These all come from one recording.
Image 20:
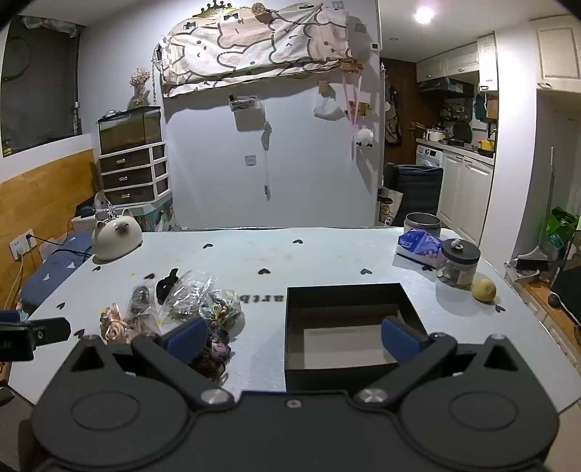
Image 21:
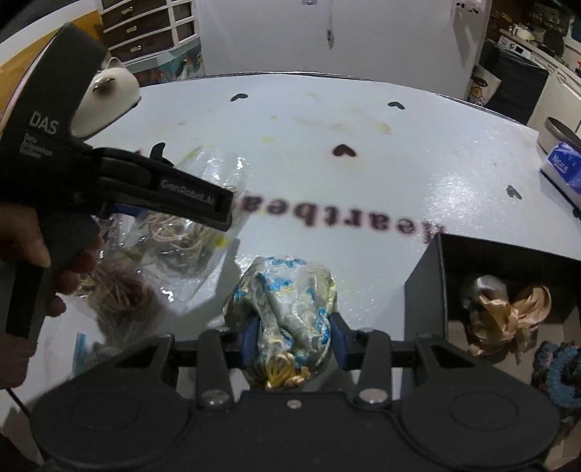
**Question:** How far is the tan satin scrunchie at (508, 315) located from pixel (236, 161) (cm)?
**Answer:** Around 30.2 cm

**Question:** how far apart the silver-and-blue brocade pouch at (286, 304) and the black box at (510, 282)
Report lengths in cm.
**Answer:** Around 18.1 cm

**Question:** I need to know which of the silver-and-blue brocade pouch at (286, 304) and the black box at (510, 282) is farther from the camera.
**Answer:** The black box

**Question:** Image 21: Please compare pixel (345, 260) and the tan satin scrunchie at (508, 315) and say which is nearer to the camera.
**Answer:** The tan satin scrunchie at (508, 315)

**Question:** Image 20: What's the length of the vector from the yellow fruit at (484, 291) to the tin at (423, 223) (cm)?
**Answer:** Around 29.3 cm

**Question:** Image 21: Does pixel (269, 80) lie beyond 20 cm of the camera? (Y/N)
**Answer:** Y

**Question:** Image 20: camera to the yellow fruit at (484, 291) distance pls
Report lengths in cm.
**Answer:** Around 46.2 cm

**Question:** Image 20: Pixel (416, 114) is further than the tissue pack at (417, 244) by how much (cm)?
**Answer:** Around 226.1 cm

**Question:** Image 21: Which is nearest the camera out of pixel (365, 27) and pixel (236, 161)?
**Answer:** Pixel (236, 161)

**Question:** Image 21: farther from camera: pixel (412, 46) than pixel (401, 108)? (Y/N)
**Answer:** Y

